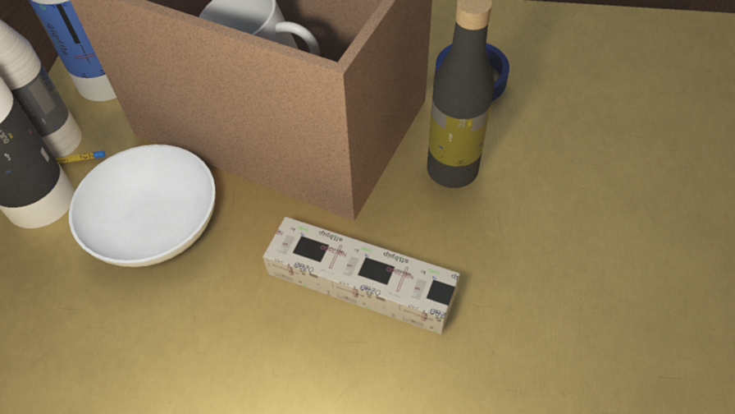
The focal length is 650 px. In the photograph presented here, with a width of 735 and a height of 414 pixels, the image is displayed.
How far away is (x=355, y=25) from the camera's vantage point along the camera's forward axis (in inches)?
29.82

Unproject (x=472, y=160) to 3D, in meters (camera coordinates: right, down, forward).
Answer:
(0.113, -0.050, 0.706)

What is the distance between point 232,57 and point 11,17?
6.250 ft

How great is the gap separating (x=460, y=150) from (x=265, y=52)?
0.771 ft

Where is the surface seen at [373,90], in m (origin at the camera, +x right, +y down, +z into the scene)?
(0.006, -0.111, 0.622)

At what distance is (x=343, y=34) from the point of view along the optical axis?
0.779 m

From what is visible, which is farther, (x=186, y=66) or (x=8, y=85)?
(x=8, y=85)

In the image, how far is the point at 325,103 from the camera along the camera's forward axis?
57.8 cm

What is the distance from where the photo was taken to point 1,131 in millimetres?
615

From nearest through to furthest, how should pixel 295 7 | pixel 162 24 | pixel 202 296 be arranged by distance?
pixel 162 24 → pixel 202 296 → pixel 295 7

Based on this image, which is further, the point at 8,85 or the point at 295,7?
the point at 295,7

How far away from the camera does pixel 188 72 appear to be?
0.639 metres

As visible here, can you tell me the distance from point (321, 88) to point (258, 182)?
0.711ft

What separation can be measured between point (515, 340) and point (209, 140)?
1.276 ft

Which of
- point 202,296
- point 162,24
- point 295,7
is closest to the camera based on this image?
point 162,24

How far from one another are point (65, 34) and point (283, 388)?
471 mm

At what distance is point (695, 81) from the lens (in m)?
0.825

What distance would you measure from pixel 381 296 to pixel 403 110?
229 mm

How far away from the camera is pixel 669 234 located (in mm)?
698

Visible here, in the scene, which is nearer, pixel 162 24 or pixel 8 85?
pixel 162 24

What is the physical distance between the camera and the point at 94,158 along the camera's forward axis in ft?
2.547

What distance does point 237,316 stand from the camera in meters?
0.656

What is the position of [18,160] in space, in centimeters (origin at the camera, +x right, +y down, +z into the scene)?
(-34.6, -4.6, 64.7)
